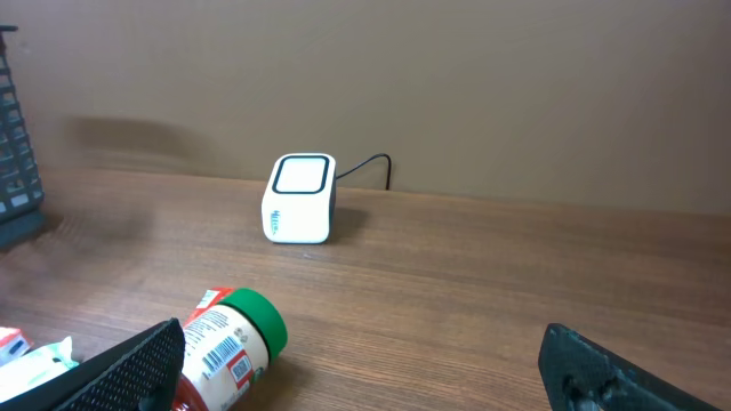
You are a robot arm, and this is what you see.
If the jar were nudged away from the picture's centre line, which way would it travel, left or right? left
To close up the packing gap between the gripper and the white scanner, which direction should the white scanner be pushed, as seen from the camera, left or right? right
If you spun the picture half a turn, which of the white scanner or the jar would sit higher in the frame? the jar
